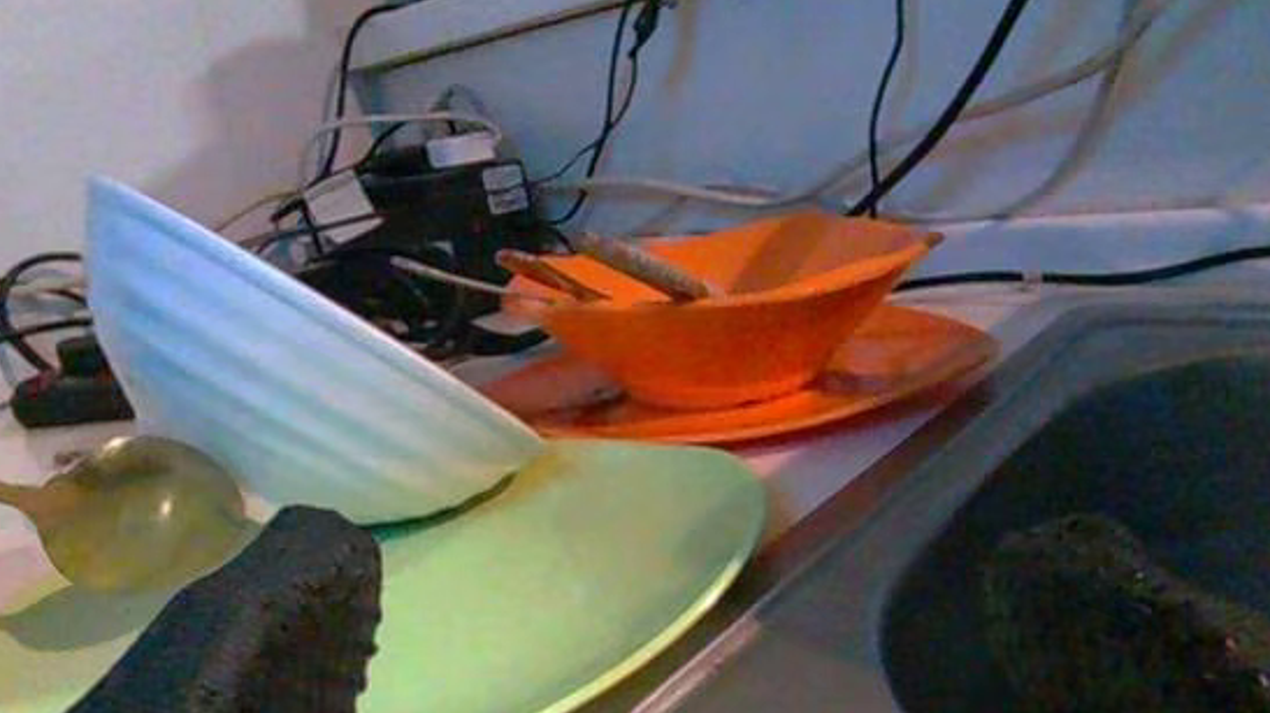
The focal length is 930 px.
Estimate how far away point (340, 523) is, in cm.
9.2
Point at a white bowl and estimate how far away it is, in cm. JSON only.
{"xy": [237, 363], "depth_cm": 24.7}
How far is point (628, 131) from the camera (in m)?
0.674
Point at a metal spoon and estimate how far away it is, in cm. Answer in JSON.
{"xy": [149, 514], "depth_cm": 24.5}
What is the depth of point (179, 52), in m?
0.736
